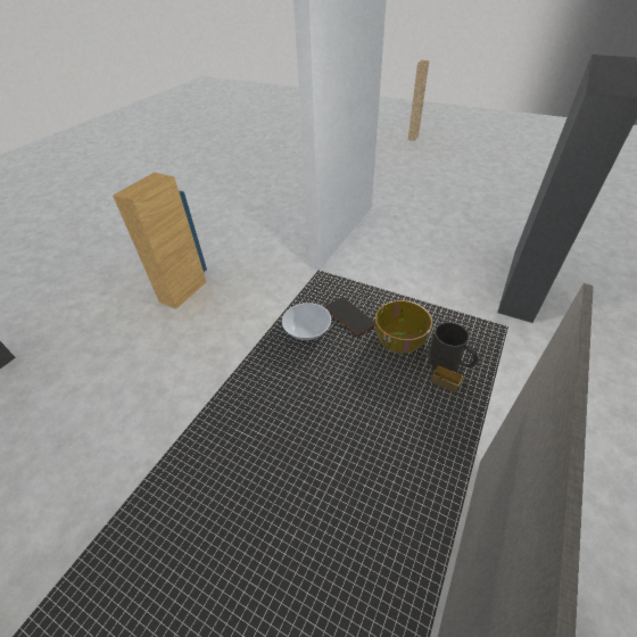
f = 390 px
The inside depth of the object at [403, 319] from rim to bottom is 7 cm.
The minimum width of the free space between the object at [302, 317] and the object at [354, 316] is 3 cm.
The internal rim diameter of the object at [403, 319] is 14 cm.
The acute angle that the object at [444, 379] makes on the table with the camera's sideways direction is 33 degrees.
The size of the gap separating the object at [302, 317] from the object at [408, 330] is 12 cm.
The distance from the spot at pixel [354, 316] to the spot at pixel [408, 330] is 15 cm.
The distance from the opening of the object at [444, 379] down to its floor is 3 cm.
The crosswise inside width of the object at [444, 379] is 3 cm.
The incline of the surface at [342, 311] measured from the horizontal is 0 degrees.
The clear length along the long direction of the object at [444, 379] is 6 cm.
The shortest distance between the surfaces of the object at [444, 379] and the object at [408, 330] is 7 cm.
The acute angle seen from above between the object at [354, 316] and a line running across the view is 53 degrees.
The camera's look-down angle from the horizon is 45 degrees.
